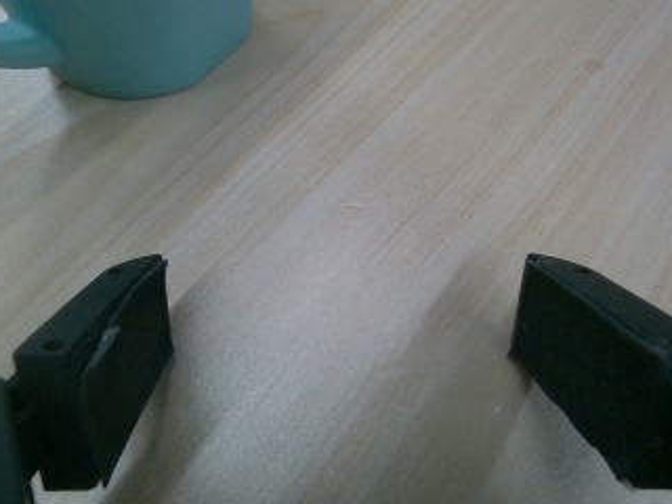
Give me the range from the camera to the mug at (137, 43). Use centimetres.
I'd estimate 11.5 cm.
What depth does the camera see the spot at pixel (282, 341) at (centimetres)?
The camera is 10.5 cm from the spot at pixel (282, 341).
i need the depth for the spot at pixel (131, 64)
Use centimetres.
Looks like 12.0 cm.
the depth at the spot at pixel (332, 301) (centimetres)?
Estimated at 11.1 cm.
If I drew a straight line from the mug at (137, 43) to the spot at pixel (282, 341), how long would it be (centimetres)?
My estimate is 8.6 cm.
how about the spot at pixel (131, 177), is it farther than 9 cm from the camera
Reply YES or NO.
YES
